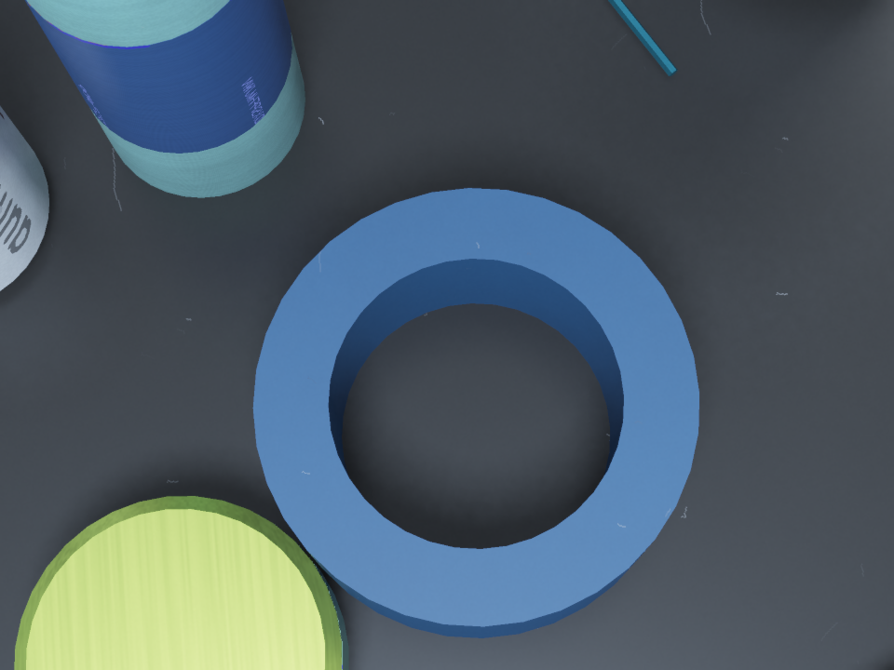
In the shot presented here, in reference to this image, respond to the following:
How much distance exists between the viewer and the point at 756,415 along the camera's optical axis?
1.655 feet

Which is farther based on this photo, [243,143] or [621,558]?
[243,143]

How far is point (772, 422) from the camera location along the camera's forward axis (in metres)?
0.50

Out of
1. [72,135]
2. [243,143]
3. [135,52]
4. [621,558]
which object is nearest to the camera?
[135,52]

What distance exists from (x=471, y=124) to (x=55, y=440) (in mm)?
151

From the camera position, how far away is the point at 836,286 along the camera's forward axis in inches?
20.18

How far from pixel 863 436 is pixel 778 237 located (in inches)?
2.45

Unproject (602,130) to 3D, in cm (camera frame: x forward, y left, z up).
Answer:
(52.4, -4.6, 6.0)

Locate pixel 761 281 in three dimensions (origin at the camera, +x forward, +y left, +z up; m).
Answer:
(0.513, -0.091, 0.015)

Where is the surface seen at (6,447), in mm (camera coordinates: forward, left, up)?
(506, 125, -32)

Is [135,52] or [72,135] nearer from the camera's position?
[135,52]

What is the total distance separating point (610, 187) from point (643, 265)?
6.1 centimetres

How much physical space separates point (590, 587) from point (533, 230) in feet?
0.31

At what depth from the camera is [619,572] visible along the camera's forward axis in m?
0.45

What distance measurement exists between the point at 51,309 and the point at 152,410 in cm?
4.3

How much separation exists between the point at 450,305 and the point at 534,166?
0.160 ft

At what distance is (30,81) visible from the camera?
0.53m

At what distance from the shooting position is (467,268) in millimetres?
475

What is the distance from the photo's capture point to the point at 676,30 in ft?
1.74

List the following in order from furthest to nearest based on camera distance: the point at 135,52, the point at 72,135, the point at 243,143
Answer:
1. the point at 72,135
2. the point at 243,143
3. the point at 135,52

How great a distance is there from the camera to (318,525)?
1.480 feet

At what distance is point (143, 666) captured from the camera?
456mm

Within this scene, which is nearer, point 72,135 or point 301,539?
point 301,539
